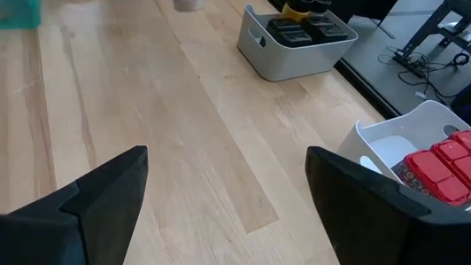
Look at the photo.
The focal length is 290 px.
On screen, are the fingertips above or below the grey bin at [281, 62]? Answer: below
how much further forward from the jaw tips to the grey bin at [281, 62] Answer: about 0.388 meters
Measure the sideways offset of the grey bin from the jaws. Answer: right: 0.127 meters
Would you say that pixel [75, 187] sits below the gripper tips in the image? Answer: yes
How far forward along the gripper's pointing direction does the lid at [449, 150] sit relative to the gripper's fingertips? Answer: about 0.225 meters
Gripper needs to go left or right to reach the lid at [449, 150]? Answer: right
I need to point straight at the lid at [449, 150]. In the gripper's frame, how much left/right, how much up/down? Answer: right: 0.306 meters, down: 0.123 meters
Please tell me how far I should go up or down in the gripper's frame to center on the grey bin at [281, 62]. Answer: down: 0.045 meters
